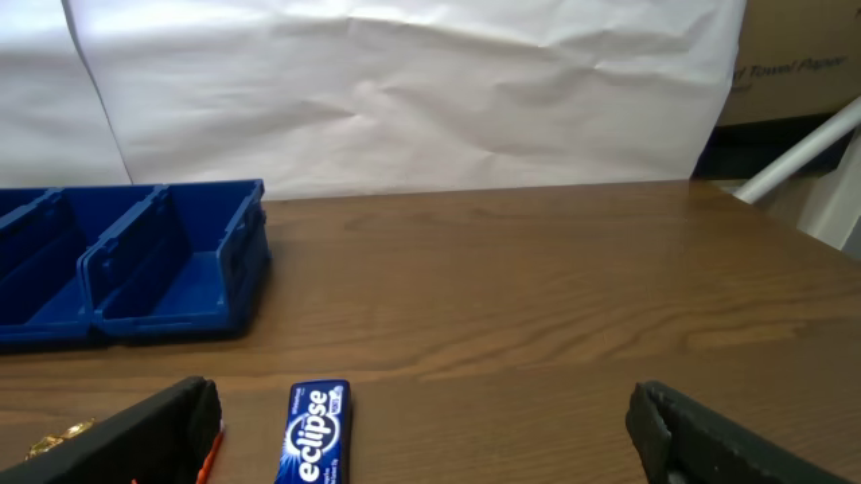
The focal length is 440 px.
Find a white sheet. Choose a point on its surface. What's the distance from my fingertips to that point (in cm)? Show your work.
Where the fingertips would meet: at (429, 381), depth ≈ 9.9 cm
White sheet: at (405, 94), depth ≈ 55.8 cm
Forward = object depth − fingertip depth = 55.8 − 9.9 = 45.9 cm
Right of the fingertips ≈ -2.9 cm
Down from the fingertips ≈ -22.3 cm
Straight-line distance = √(forward² + right² + down²) = √(45.9² + (-2.9)² + (-22.3)²) = 51.1 cm
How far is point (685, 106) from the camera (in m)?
0.613
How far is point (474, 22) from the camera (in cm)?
52.5
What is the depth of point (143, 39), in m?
0.482
